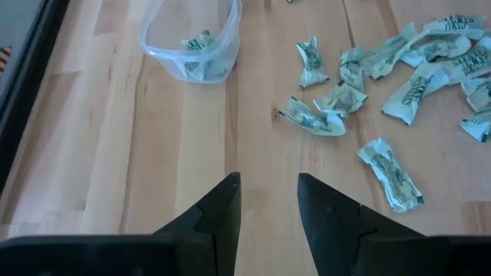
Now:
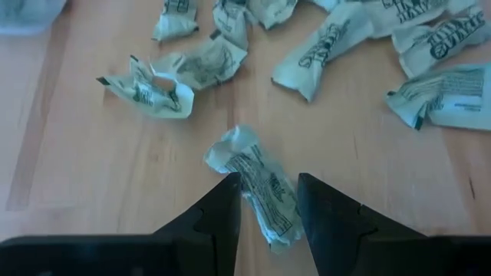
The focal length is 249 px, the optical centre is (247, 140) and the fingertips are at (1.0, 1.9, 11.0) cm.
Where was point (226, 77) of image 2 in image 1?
[353, 110]
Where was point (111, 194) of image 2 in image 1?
[290, 182]
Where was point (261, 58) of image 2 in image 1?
[372, 98]
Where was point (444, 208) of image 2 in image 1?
out of view
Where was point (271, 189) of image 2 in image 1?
[396, 177]
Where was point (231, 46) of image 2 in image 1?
[355, 91]
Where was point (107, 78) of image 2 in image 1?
[283, 111]
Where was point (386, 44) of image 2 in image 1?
[456, 88]
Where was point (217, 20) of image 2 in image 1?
[343, 74]
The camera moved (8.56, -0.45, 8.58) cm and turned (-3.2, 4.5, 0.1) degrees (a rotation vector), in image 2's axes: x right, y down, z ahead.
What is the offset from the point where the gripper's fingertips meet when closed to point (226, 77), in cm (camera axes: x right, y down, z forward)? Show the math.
Match in image 1: (353, 110)
Lens distortion: small
Corrected for the turn = (353, 110) rotated by (3.2, -4.5, -0.1) degrees = (331, 97)
Shift in x = 331 - 226 = 105 px
Pixels from centre = 331 - 247 = 84 px
Depth = (focal length × move right - pixels from centre × move ahead) / shift = (249 × 8.56 - 84 × 8.58) / 105 = (2131.44 - 720.72) / 105 = 1410.72 / 105 = 13.4 cm
Right of the camera = (x - centre x) × depth / focal length = (226 - 247) × 13.4 / 249 = -1.1 cm
Down from the camera = (y - centre y) × depth / focal length = (77 - 140) × 13.4 / 249 = -3.4 cm
From the fingertips = (right, down, depth) - fingertips = (-1.1, -3.4, 13.4) - (1.0, 1.9, 11.0) = (-2.1, -5.3, 2.4) cm
Is that point where the fingertips would close? no
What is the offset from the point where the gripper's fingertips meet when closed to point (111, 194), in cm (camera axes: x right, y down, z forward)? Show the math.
Match in image 1: (290, 182)
Lens distortion: small
Corrected for the turn = (290, 182) rotated by (3.2, -4.5, -0.1) degrees = (270, 167)
Shift in x = 270 - 111 = 159 px
Pixels from centre = 270 - 247 = 23 px
Depth = (focal length × move right - pixels from centre × move ahead) / shift = (249 × 8.56 - 23 × 8.58) / 159 = (2131.44 - 197.34) / 159 = 1934.1 / 159 = 12.2 cm
Right of the camera = (x - centre x) × depth / focal length = (111 - 247) × 12.2 / 249 = -6.7 cm
Down from the camera = (y - centre y) × depth / focal length = (194 - 140) × 12.2 / 249 = 2.6 cm
From the fingertips = (right, down, depth) - fingertips = (-6.7, 2.6, 12.2) - (1.0, 1.9, 11.0) = (-7.7, 0.7, 1.2) cm
Is that point where the fingertips would close? no
